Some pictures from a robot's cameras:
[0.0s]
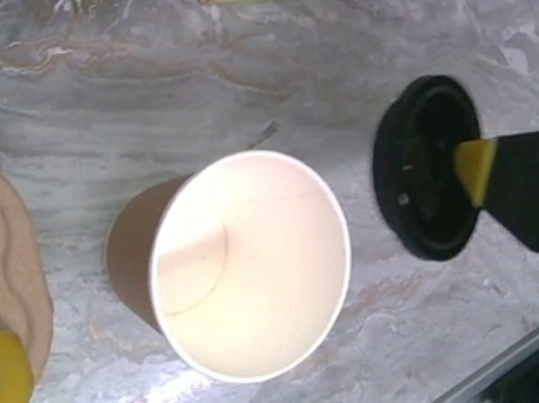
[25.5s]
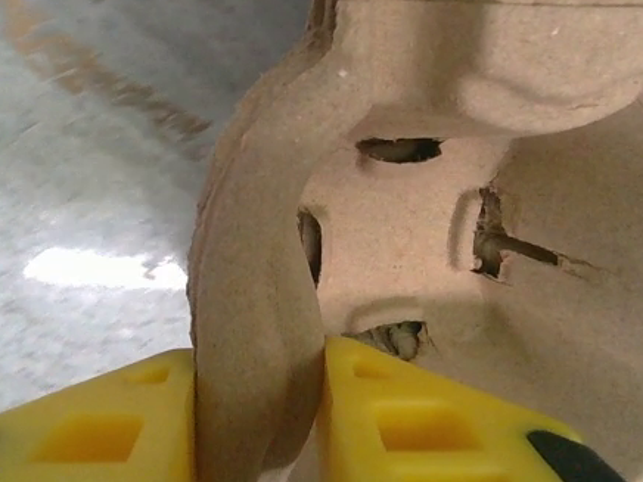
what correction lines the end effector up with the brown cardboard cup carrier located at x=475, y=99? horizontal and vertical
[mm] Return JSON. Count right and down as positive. {"right_mm": 30, "down_mm": -45}
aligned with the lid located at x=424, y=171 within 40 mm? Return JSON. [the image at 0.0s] {"estimate": false}
